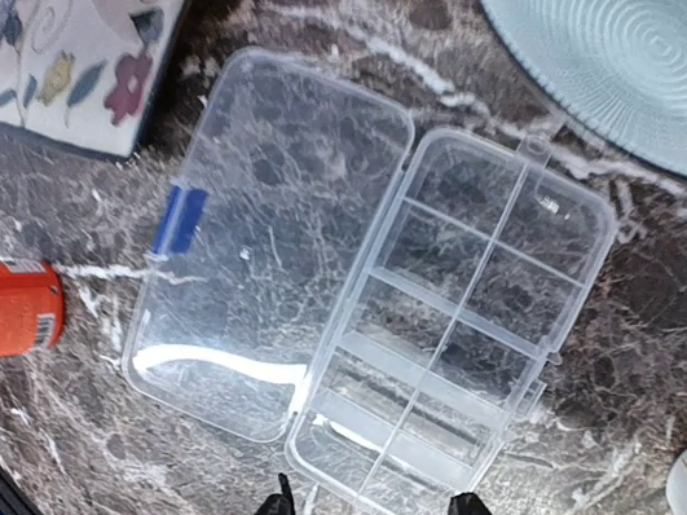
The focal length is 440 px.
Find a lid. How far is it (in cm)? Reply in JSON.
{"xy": [296, 155], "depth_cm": 16.1}
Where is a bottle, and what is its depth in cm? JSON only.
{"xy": [14, 298], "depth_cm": 18.0}
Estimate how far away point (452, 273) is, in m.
0.146
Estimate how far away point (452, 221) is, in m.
0.145
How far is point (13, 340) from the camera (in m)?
0.182
